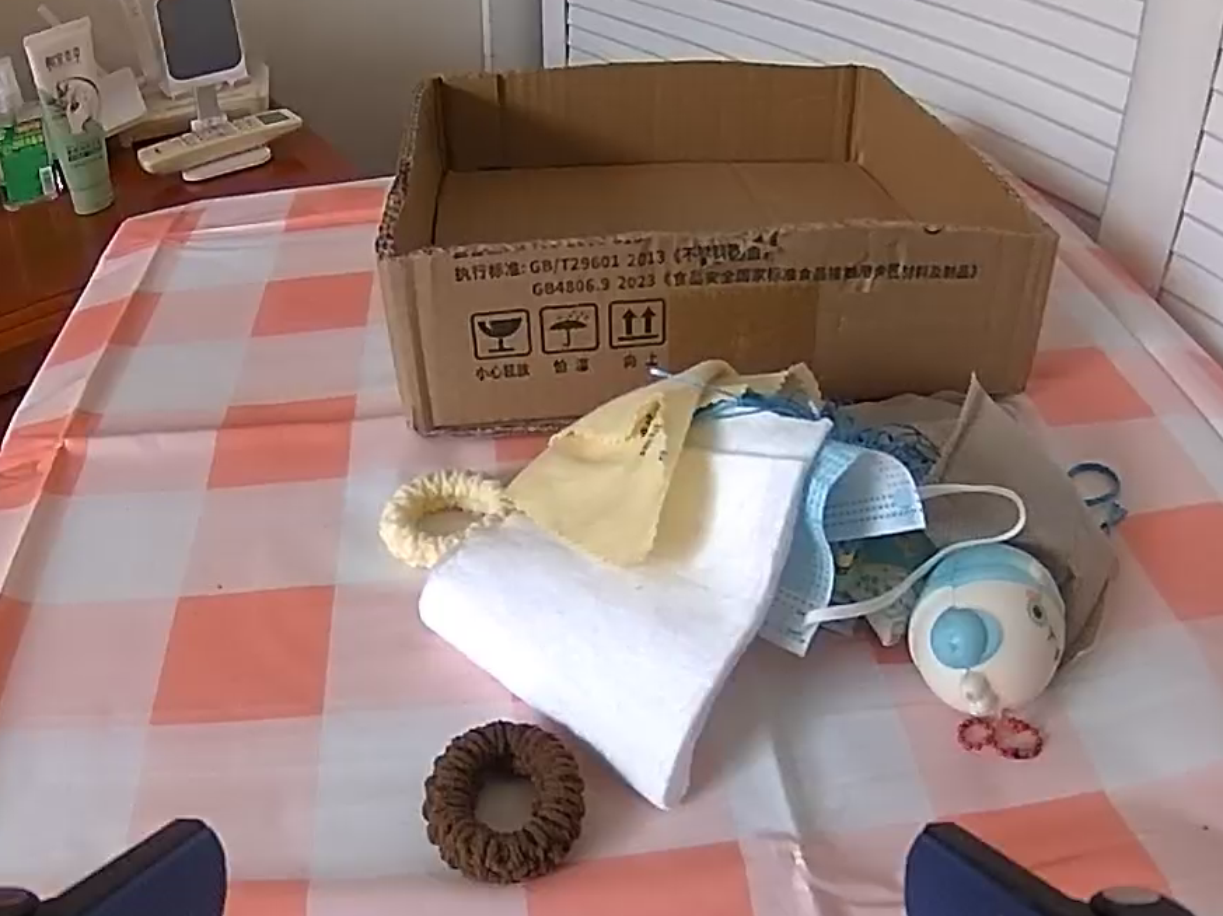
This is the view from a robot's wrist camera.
What width must the gripper clear to close on the brown knitted scrunchie? Use a full sentence.

The width across the brown knitted scrunchie works out to 4.0 cm.

Estimate the distance between the camera and the white cloth at (629, 657). Use a full sentence.

The estimated depth of the white cloth at (629, 657) from the camera is 26.3 cm.

